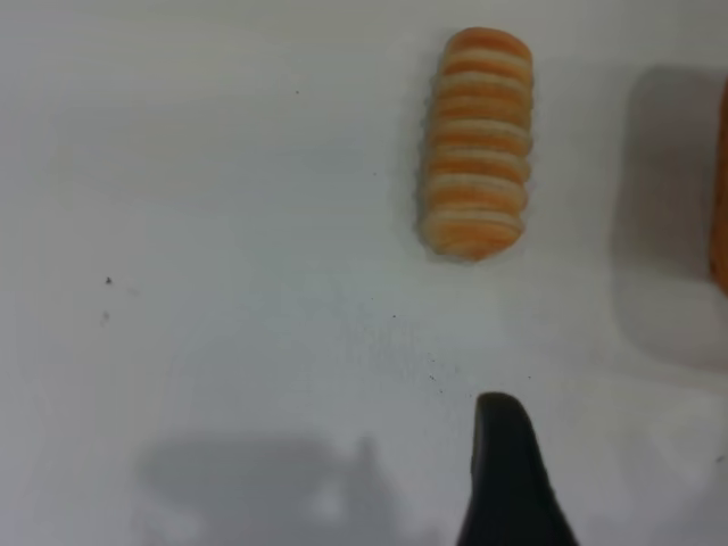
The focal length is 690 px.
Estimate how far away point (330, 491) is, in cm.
37.8
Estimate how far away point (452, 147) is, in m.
0.408
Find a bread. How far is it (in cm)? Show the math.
Location: (476, 143)
Edge pixels: (464, 259), (490, 28)
Size in the image = sqrt((490 - 464)^2 + (259 - 28)^2) = 232 px
Actual size: about 14.6 cm
Depth = focal length * actual size / size in the image = 690 * 14.6 / 232 = 43.4 cm
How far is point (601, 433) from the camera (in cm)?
40.7
